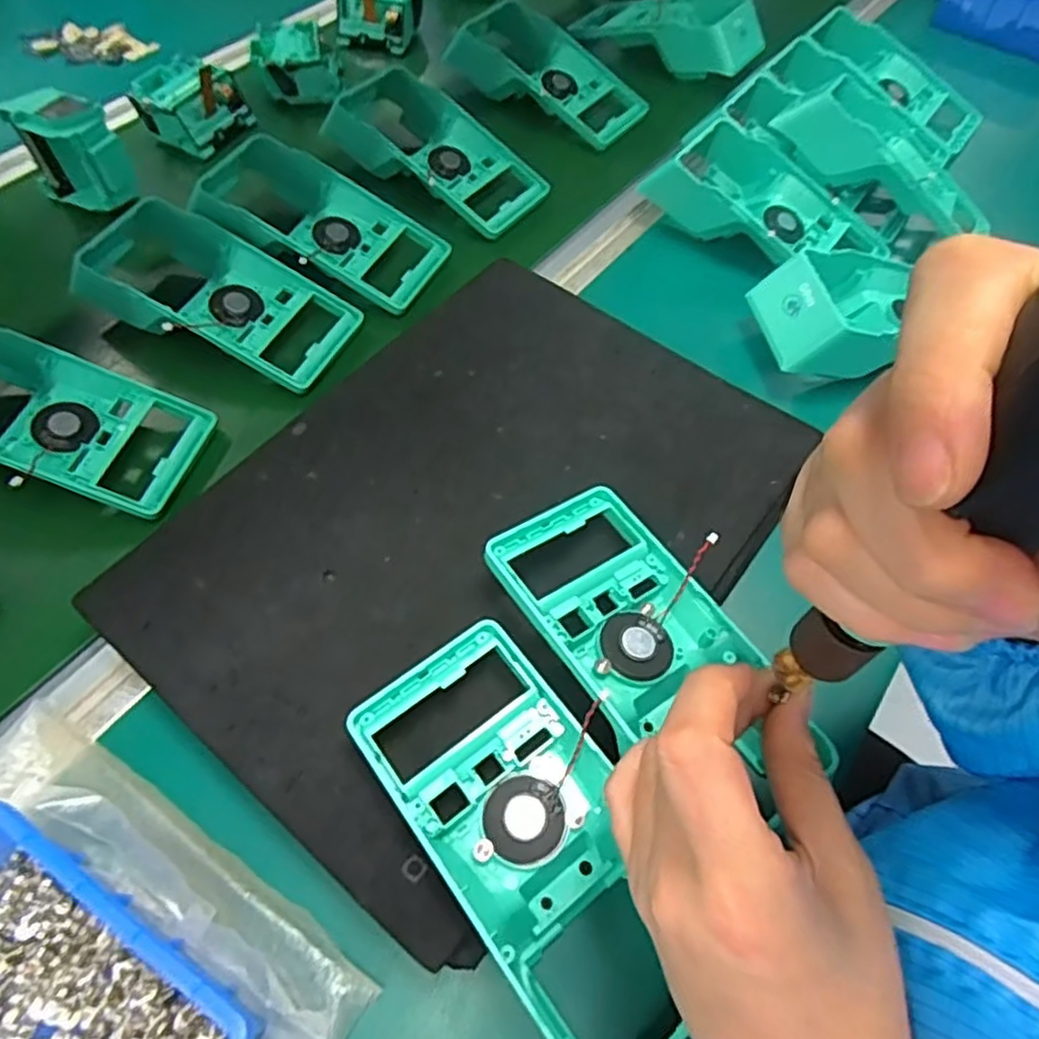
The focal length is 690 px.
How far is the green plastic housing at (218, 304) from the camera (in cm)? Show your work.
Edges: (92, 238), (335, 359)
True size: about 18.7 cm
Apparent size = sqrt((335 - 92)^2 + (359 - 238)^2) = 271 px
Depth = focal length * true size / apparent size = 690 * 18.7 / 271 = 47.6 cm
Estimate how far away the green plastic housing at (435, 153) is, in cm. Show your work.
Edges: (345, 92), (529, 213)
True size: about 18.3 cm
Apparent size = sqrt((529 - 345)^2 + (213 - 92)^2) = 220 px
Depth = focal length * true size / apparent size = 690 * 18.3 / 220 = 57.4 cm
